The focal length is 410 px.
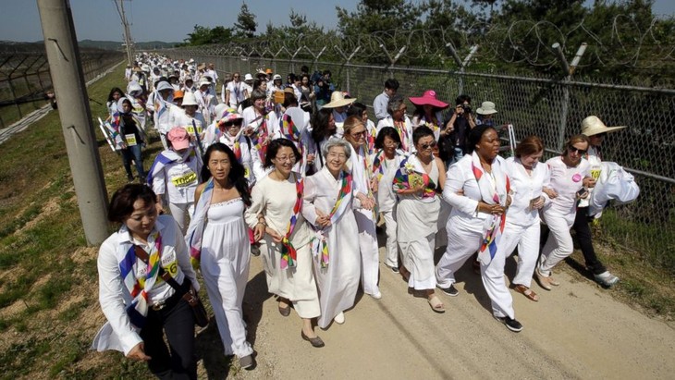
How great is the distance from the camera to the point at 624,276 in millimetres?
4574

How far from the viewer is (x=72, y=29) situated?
4801mm

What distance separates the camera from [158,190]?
4277 mm

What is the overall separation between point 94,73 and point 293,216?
4946 cm

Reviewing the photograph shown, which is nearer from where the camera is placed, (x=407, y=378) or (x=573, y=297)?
(x=407, y=378)

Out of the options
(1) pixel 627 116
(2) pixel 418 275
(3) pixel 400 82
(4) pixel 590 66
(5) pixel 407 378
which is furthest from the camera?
(3) pixel 400 82

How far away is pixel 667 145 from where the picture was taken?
487 centimetres

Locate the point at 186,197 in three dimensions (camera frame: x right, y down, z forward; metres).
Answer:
(-1.63, 0.08, 4.38)

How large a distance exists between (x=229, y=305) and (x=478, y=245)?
90.4 inches

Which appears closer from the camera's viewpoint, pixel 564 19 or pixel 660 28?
pixel 660 28

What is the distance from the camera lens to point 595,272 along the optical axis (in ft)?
14.5

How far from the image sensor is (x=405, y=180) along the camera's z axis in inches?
157

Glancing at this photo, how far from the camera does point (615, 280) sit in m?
4.37

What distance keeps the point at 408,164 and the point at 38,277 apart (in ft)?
15.8

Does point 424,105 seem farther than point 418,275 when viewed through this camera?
Yes

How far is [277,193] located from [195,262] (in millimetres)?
839

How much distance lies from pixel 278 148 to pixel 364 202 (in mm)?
958

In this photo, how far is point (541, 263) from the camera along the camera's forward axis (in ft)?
14.9

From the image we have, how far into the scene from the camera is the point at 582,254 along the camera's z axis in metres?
5.11

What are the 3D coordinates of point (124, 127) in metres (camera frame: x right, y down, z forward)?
(-4.06, -1.20, 7.75)

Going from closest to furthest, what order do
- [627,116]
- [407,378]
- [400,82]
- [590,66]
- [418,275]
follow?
[407,378] < [418,275] < [627,116] < [590,66] < [400,82]

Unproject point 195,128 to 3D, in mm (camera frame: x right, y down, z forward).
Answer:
(-2282, -981, 6547)

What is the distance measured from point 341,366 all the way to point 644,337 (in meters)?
2.72
